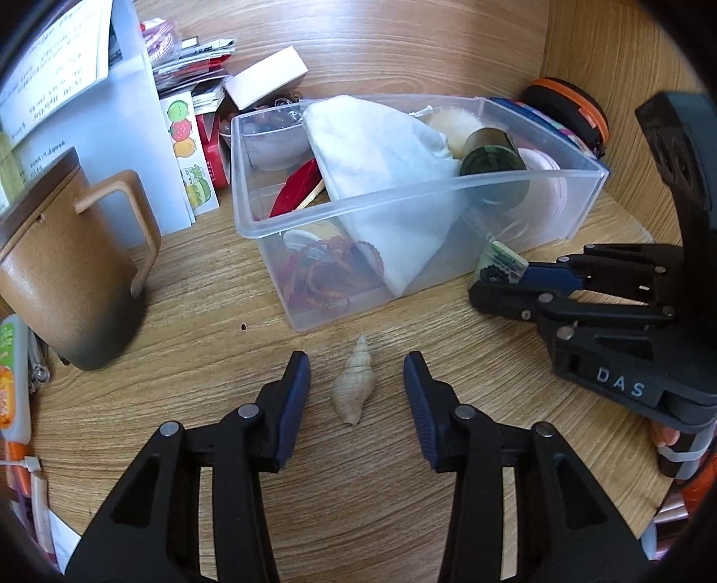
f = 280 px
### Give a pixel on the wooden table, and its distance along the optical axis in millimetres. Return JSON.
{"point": [403, 515], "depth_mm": 84}

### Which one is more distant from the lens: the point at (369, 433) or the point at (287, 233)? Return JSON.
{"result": "point at (369, 433)"}

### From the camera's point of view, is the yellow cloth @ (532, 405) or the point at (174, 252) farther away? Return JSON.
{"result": null}

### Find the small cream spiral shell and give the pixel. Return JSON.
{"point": [353, 386]}

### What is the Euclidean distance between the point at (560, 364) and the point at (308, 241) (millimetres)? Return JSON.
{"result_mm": 102}

